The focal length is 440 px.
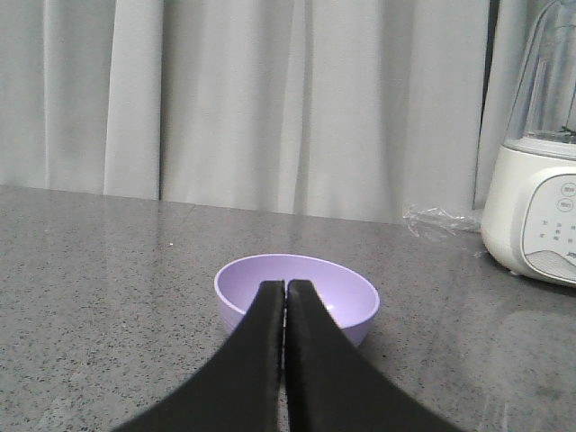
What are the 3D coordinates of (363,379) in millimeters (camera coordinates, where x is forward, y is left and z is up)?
(73, -12, -29)

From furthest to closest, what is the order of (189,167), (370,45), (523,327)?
1. (189,167)
2. (370,45)
3. (523,327)

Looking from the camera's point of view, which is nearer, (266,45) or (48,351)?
(48,351)

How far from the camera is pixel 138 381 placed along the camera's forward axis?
0.32 metres

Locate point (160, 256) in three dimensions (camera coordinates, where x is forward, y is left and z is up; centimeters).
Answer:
(54.4, 15.4, -6.7)

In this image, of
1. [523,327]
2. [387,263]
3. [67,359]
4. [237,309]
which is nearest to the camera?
[237,309]

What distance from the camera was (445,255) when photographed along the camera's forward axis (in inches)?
25.89

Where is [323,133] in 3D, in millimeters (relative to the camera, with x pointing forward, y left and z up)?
(784, -64, 120)

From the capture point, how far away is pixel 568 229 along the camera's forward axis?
1.763 ft

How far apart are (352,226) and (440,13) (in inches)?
14.95

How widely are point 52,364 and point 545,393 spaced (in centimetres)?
38.1

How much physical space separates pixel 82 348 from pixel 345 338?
327 millimetres

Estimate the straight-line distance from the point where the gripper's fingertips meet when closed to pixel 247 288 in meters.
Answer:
0.29

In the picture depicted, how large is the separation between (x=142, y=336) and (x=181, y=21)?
0.55 meters

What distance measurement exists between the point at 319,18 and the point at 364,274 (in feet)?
1.45

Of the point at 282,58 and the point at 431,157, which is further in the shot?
the point at 431,157

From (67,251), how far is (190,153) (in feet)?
1.00

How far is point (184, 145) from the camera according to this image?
782mm

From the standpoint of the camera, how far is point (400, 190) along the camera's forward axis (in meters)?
0.81

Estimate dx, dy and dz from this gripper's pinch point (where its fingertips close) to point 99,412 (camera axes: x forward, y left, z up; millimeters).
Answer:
(168, 120, -105)

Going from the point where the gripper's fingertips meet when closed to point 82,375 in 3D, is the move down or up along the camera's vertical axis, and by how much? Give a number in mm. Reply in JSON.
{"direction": "down", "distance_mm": 94}

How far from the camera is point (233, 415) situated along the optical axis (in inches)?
2.40

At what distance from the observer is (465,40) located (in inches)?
29.01

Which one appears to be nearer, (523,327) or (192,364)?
(192,364)

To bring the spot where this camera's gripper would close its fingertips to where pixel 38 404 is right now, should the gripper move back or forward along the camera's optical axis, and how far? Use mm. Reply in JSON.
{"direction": "forward", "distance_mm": 169}

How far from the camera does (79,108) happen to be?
75.0 centimetres

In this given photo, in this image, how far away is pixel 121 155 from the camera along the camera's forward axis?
0.76 meters
